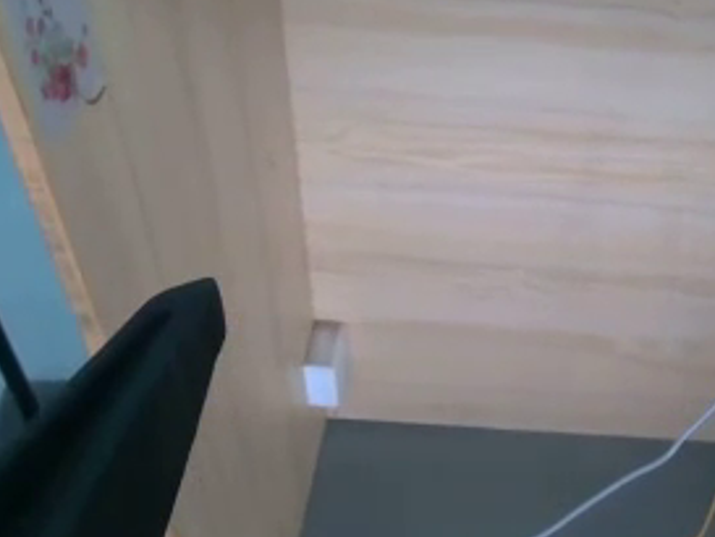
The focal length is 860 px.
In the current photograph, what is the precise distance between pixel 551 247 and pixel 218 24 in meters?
0.51

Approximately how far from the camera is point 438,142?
3.321 ft

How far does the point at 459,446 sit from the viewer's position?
131.8 centimetres

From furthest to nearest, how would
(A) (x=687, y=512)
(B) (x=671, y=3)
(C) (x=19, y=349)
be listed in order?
(C) (x=19, y=349), (A) (x=687, y=512), (B) (x=671, y=3)

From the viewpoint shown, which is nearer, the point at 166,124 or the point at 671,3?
the point at 166,124

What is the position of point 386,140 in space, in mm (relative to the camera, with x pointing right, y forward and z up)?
(35, 1019, 139)

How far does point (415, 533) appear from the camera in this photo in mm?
1226

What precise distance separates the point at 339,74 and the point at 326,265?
27.5cm

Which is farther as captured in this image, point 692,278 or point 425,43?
point 692,278

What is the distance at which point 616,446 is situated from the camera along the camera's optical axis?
1.29 metres

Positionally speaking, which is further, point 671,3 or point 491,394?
point 491,394

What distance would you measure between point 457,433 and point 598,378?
23.5cm

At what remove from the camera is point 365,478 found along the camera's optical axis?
1.29 meters

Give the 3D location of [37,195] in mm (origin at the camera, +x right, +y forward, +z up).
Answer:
(-163, 501, 36)

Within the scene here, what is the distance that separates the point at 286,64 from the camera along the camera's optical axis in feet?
3.16

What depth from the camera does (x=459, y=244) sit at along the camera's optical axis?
3.628ft

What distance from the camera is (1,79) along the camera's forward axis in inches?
17.91

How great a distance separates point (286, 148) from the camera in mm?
1000

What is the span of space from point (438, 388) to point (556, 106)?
1.626ft

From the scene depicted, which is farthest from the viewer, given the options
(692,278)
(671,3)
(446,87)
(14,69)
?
(692,278)

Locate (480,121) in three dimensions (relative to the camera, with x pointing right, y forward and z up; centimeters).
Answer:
(13.6, 98.6, 15.7)

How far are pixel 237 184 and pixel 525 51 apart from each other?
12.91 inches

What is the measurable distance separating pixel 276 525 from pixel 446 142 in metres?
0.50
